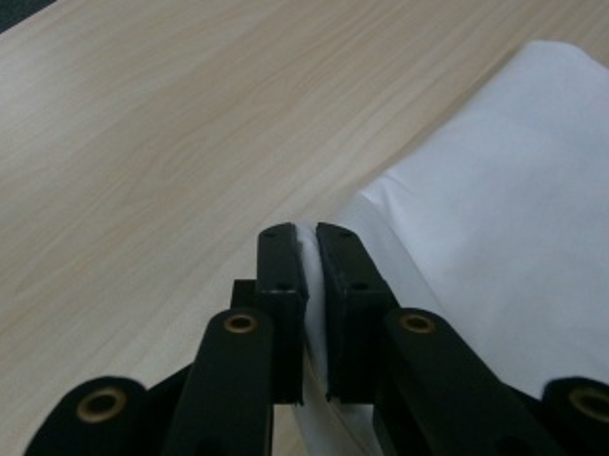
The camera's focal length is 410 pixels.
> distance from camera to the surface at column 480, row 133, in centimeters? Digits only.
25.6
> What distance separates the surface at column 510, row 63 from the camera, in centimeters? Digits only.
29.1
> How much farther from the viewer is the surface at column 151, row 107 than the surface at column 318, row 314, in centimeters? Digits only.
16.9
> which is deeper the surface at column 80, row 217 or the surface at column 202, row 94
surface at column 202, row 94
